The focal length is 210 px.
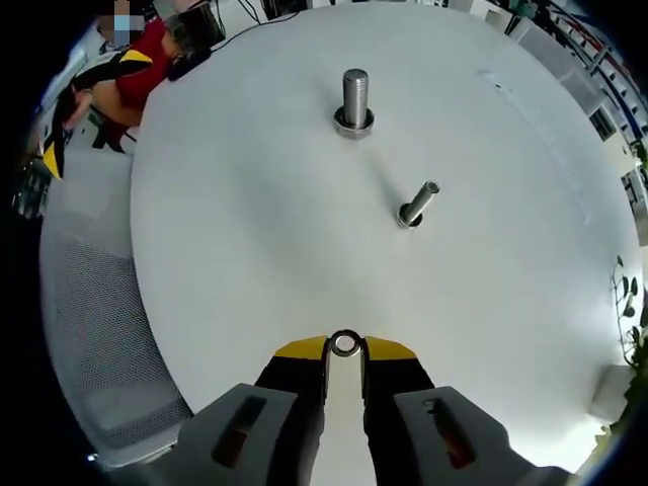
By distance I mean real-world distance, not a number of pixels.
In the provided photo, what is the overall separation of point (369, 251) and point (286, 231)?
69 mm

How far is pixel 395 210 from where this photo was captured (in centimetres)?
17.0

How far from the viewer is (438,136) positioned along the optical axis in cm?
18.2

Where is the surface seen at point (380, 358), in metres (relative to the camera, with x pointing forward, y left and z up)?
(0.083, -0.020, -0.049)

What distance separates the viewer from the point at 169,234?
0.599 feet

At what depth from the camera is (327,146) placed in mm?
186

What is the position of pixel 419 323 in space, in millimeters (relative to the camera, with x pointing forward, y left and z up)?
(152, -67, -61)

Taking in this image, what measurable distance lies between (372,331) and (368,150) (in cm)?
15.6

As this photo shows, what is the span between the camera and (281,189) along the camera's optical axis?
18.0 centimetres

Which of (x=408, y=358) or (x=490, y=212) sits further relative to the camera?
(x=490, y=212)

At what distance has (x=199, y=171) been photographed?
0.19 m

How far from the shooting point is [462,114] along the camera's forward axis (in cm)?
18.8

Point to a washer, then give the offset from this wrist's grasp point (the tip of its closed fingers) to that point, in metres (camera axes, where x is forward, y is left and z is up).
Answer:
(344,345), offset (-0.005, -0.002, 0.001)

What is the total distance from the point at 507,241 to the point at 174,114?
47.9cm

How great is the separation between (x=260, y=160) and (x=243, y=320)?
0.15m

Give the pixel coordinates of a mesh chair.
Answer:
[102, 324]

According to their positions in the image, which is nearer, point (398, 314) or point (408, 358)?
point (408, 358)

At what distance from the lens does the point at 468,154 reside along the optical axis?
0.580ft
